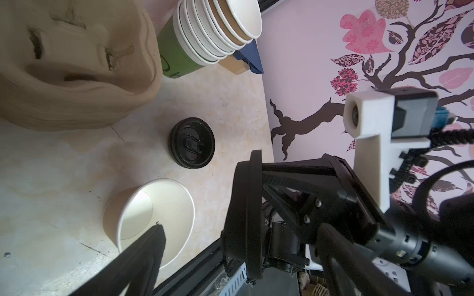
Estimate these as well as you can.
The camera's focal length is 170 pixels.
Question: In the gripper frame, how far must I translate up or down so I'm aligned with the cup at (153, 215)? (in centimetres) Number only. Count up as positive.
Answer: -12.4

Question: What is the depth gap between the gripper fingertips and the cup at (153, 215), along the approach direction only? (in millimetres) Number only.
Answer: 120

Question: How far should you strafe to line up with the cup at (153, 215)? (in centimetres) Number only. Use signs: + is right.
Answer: -13.2

